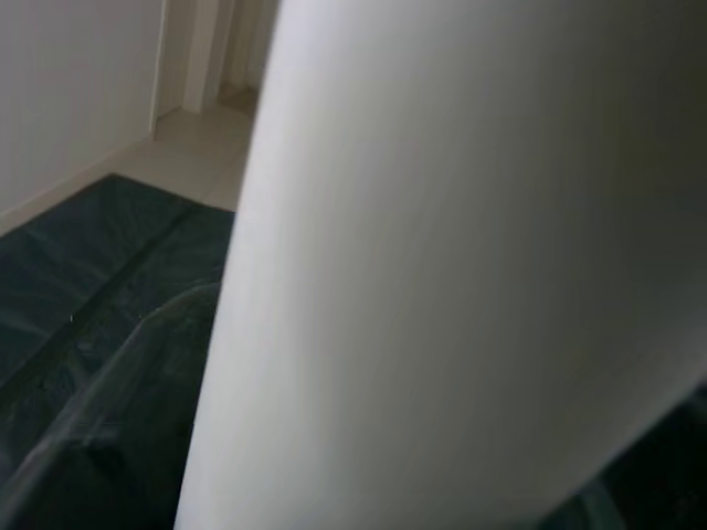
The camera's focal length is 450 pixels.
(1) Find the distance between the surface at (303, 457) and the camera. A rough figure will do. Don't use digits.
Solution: Five centimetres
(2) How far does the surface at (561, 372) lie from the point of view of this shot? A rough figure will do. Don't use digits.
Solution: Four centimetres
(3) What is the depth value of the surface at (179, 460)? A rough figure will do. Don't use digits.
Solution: Six centimetres
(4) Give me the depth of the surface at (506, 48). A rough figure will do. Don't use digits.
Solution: Three centimetres
